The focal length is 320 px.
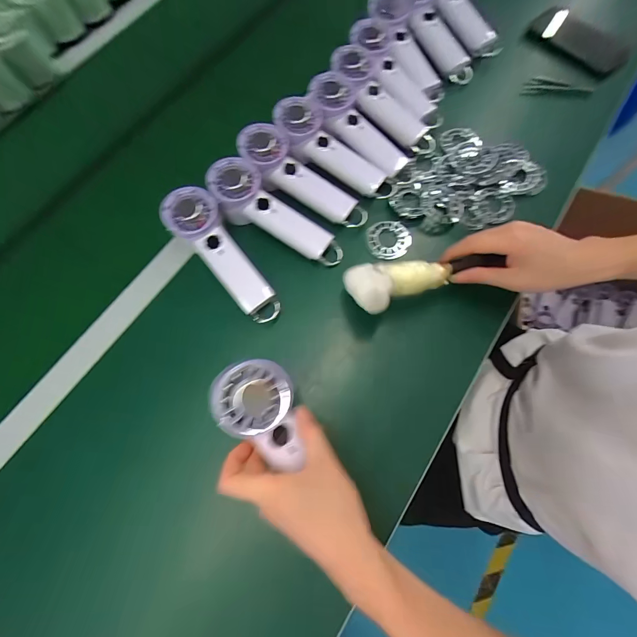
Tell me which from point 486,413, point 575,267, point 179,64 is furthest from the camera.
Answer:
point 179,64

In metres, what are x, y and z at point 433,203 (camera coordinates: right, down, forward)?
(0.164, -0.164, 0.451)

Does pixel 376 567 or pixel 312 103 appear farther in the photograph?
pixel 312 103

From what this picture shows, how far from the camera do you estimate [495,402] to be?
0.465 metres

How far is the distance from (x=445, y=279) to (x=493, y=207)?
173mm

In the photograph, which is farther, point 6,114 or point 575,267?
point 6,114

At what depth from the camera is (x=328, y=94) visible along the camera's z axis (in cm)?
45.6

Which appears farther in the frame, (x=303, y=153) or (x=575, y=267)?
(x=303, y=153)

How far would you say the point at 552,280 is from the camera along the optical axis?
0.335 m

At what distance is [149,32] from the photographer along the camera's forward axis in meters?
0.462

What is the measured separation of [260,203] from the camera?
413mm

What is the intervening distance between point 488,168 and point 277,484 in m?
0.492

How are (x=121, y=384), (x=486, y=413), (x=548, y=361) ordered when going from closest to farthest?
(x=548, y=361) → (x=121, y=384) → (x=486, y=413)

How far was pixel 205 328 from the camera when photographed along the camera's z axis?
43.7 cm

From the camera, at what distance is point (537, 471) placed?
1.085ft

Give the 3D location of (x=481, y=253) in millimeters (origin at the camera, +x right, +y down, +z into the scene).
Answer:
(184, -73, 357)

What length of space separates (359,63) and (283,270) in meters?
0.341

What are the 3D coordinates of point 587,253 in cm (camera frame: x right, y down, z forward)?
(27.6, -6.7, 32.5)

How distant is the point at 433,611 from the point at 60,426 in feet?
1.450

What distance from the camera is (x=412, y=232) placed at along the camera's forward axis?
17.86 inches

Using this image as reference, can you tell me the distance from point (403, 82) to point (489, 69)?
17.5 cm

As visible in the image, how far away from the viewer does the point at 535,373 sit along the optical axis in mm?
401

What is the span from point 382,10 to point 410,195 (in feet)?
1.120
